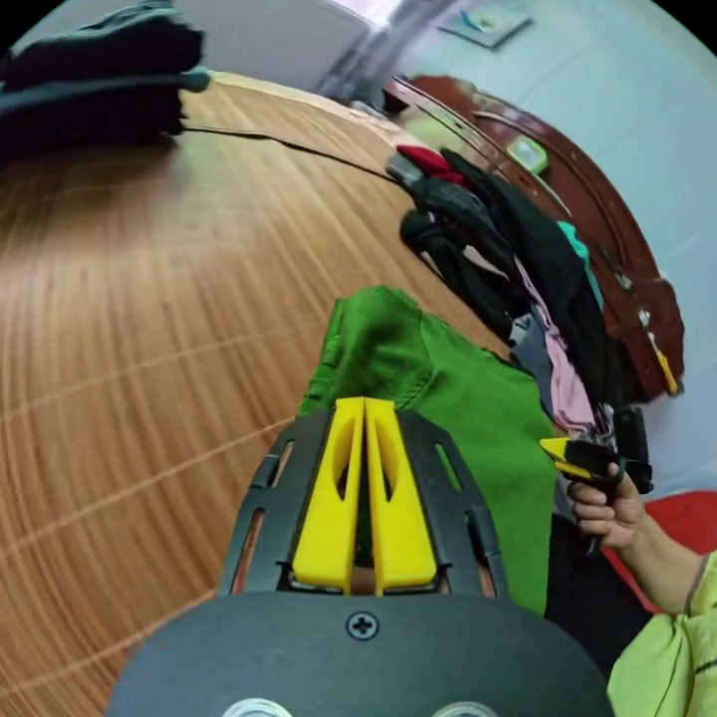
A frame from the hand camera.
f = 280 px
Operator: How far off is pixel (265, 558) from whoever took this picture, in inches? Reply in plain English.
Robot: From the lens, pixel (265, 558) is about 2.2 in away.
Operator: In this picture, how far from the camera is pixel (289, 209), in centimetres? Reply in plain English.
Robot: Measured from the camera, pixel (289, 209) is 35.9 cm away.
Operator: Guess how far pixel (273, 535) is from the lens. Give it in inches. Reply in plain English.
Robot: The range from the camera to pixel (273, 535) is 2.4 in.
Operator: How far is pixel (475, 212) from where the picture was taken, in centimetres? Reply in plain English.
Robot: The range from the camera to pixel (475, 212) is 62.1 cm.
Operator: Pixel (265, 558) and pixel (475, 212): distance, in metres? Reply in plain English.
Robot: The 3D distance between pixel (265, 558) and pixel (475, 212) comes to 0.767 m.
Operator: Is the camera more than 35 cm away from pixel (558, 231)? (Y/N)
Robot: Y
